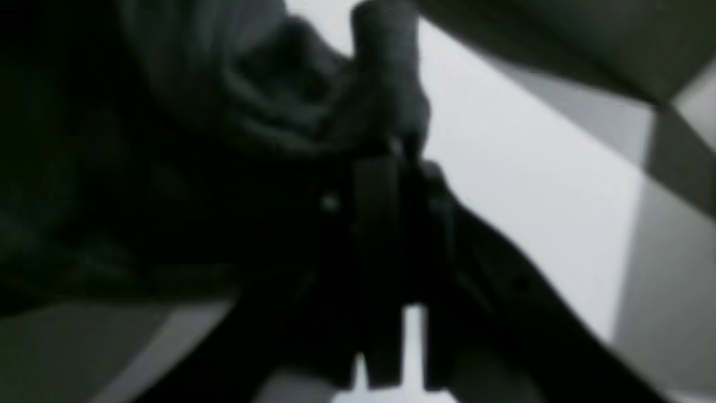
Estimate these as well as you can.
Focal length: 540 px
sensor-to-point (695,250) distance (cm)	48
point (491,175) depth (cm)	44
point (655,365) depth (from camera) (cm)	38
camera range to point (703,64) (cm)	53
